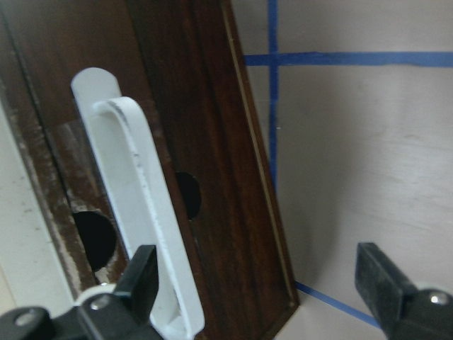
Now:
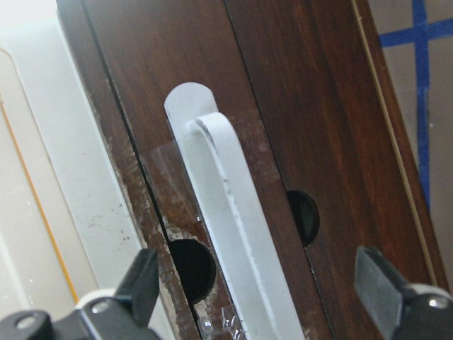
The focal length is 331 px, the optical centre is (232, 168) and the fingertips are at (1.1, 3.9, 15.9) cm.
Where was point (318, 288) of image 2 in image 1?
[199, 253]
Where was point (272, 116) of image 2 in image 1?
[165, 108]
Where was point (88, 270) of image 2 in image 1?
out of view
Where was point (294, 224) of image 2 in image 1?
[181, 200]
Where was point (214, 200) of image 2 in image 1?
[117, 176]
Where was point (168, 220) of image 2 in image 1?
[72, 193]
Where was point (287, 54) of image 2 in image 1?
[177, 57]
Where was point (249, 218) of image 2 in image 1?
[155, 188]
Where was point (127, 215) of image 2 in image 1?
[30, 188]
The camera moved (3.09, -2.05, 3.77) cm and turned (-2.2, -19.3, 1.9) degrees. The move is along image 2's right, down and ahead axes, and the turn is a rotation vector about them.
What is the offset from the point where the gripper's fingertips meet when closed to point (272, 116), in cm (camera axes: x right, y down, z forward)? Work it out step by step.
Match in image 1: (165, 108)
Lens distortion: small
Without the rotation = (165, 108) rotated by (2.2, 19.3, -1.9) degrees = (275, 96)
Shift in y = 96 - 116 = -20 px
Pixels from centre = 96 - 168 = -72 px
Depth = (focal length * move down - pixels from centre * move ahead) / shift = (331 * (-2.05) - (-72) * 3.77) / (-20) = (-678.55 - (-271.44)) / (-20) = -407.11 / (-20) = 20.4 cm
Right of the camera = (x - centre x) * depth / focal length = (272 - 232) * 20.4 / 331 = 2.5 cm
Down from the camera = (y - centre y) * depth / focal length = (116 - 168) * 20.4 / 331 = -3.2 cm
Offset = (right, down, depth) - fingertips = (2.5, -3.2, 20.4) - (1.1, 3.9, 15.9) = (1.4, -7.1, 4.5) cm
Would the fingertips close on that exact spot? no
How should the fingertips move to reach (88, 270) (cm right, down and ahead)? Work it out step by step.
Match in image 1: out of view, so can't triangulate
Estimated depth ≈ 17.5 cm
Right of the camera = (x - centre x) * depth / focal length = (88 - 232) * 17.5 / 331 = -7.6 cm
Down from the camera = (y - centre y) * depth / focal length = (270 - 168) * 17.5 / 331 = 5.4 cm
Offset = (right, down, depth) - fingertips = (-7.6, 5.4, 17.5) - (1.1, 3.9, 15.9) = (-8.7, 1.5, 1.6) cm
Would the fingertips close on that exact spot? no
